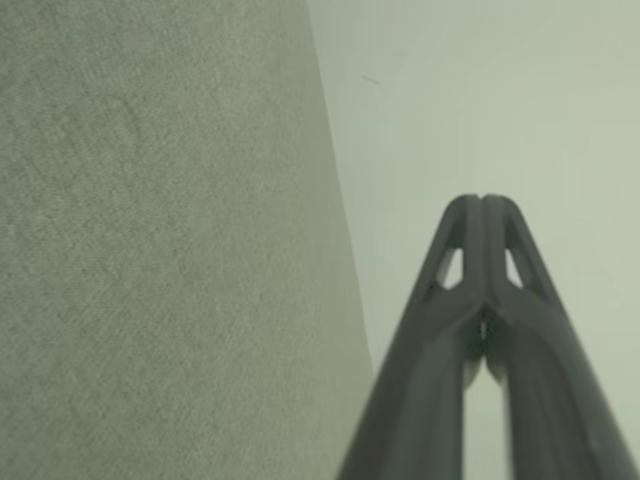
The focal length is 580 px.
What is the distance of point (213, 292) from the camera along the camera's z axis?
277 mm

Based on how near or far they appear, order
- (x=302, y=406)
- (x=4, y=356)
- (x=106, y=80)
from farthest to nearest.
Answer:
(x=302, y=406)
(x=106, y=80)
(x=4, y=356)

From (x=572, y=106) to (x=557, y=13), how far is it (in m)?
0.090

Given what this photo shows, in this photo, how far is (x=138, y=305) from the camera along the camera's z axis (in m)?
0.228

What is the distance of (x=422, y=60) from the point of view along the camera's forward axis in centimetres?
53.4

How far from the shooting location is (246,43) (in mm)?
299

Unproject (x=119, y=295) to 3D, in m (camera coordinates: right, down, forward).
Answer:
(-0.066, 0.018, 0.218)

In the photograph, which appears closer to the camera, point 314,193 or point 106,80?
point 106,80

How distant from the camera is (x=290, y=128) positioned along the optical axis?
14.34 inches

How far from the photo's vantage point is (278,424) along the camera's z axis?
36.8cm

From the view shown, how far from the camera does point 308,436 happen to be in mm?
426

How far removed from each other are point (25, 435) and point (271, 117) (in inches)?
7.82

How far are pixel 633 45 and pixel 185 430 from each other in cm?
46.7

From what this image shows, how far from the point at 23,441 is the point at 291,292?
201mm

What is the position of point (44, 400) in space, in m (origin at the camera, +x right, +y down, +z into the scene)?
(-0.078, 0.046, 0.192)

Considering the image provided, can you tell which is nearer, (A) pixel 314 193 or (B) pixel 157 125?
(B) pixel 157 125

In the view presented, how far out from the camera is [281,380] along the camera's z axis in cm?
36.8

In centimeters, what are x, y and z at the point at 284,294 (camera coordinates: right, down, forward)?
(-1.9, 3.3, 36.6)

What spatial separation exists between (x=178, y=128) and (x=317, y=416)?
0.275 metres

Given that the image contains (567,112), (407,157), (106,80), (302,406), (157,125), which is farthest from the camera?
(407,157)

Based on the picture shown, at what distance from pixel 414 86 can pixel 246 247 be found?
31.3 cm

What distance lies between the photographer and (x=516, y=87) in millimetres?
520
